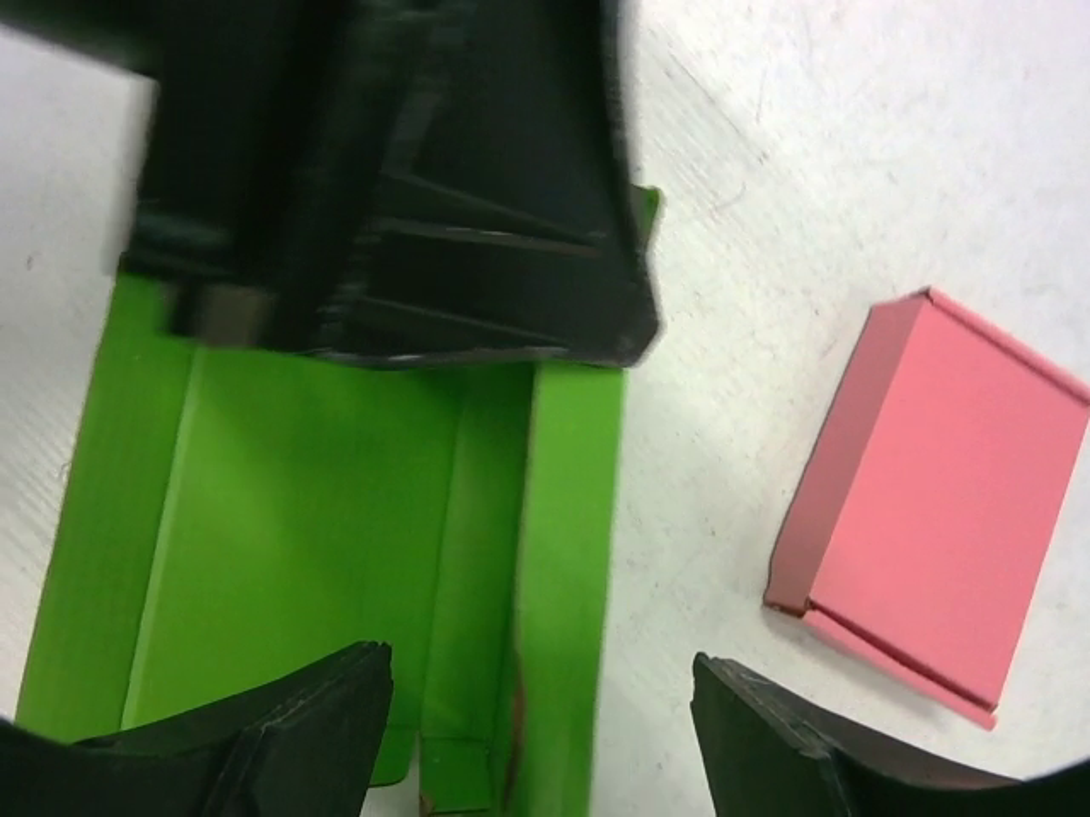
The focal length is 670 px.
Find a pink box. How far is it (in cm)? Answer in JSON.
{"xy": [922, 519], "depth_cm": 21.6}
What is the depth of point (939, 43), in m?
0.275
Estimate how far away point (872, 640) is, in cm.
21.1
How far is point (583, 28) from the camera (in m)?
0.085
